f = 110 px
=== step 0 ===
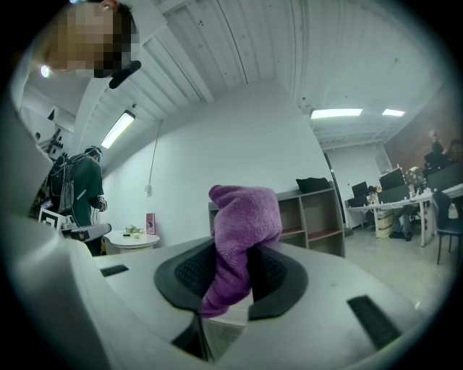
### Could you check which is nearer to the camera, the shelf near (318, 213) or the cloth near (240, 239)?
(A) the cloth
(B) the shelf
(A) the cloth

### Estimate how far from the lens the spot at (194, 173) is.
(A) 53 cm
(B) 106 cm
(B) 106 cm

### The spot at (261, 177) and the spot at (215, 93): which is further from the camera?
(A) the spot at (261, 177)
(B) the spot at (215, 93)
(B) the spot at (215, 93)

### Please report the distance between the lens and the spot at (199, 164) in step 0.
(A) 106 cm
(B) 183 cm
(A) 106 cm

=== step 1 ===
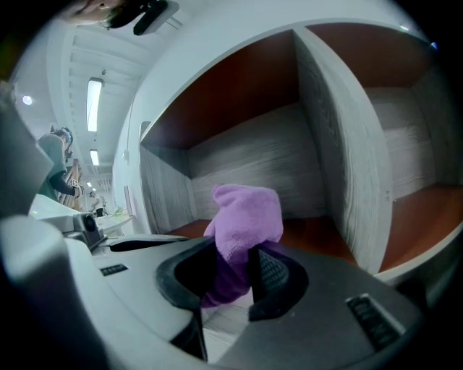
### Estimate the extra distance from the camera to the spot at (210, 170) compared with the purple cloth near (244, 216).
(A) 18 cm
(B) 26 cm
(A) 18 cm

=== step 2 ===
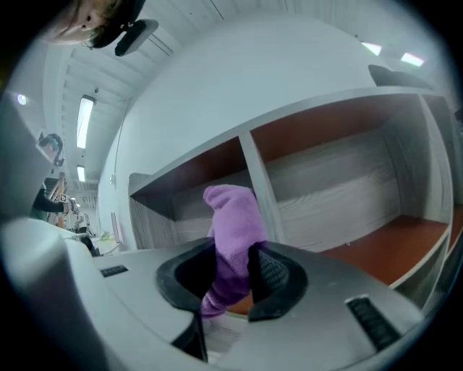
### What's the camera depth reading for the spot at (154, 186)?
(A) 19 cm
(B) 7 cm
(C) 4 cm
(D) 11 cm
(A) 19 cm

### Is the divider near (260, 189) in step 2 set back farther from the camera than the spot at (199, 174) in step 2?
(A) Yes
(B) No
(B) No

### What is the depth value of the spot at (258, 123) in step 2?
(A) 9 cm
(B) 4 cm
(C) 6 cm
(A) 9 cm

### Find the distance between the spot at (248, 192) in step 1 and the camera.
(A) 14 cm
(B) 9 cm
(B) 9 cm

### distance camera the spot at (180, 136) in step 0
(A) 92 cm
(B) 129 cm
(B) 129 cm

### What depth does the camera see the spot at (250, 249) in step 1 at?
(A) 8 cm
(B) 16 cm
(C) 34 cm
(A) 8 cm

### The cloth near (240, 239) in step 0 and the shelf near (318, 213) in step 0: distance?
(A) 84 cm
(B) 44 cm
(A) 84 cm

